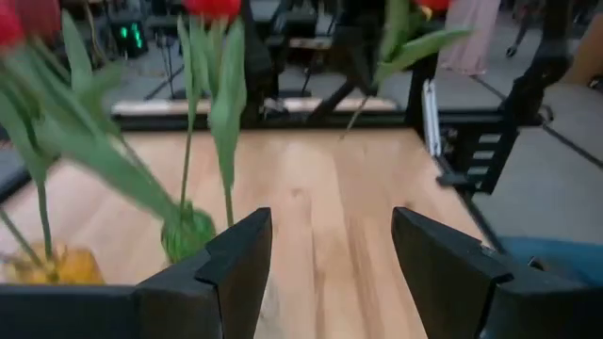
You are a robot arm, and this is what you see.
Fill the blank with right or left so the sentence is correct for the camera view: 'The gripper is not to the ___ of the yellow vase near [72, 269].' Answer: left
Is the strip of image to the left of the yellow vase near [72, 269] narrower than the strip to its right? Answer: yes
